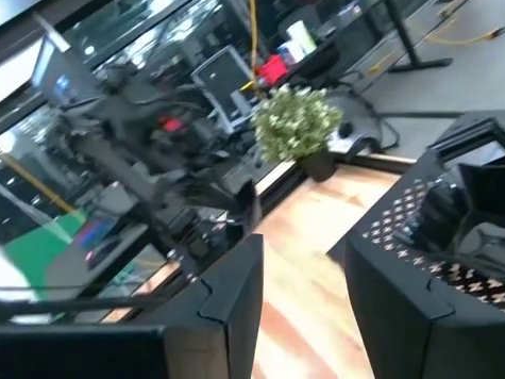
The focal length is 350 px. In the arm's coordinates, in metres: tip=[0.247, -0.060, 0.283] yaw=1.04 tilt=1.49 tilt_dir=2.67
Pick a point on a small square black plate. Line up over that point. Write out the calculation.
Small square black plate: at (480, 145)
Where the gripper would land: below the picture
Gap right in the picture ≈ 0.119 m
Gap up in the picture ≈ 0.207 m
Picture right, in the arm's axes = (cos(yaw), sin(yaw)) = (cos(1.04), sin(1.04)) = (0.506, 0.862)
Picture up, in the arm's axes = (-sin(yaw), cos(yaw)) = (-0.862, 0.506)
Move = gap right × picture right + gap up × picture up = 0.119 × (0.506, 0.862) + 0.207 × (-0.862, 0.506) = (-0.118, 0.207) m
New position = tip + move = (0.247, -0.060) + (-0.118, 0.207) = (0.129, 0.147) m
Distance to move = √((-0.118)² + 0.207²) = 0.238 m
Lined up before moving (within 0.02 m)? 0.238 ≥ 0.02, so no
